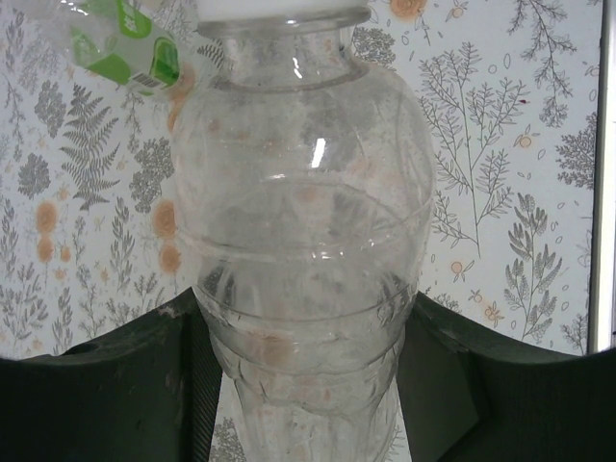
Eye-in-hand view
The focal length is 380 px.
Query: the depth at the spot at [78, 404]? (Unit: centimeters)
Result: 5.4
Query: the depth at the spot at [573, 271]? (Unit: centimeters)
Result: 26.9
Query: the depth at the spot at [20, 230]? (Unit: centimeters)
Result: 49.3
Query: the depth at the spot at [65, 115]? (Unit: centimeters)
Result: 46.5
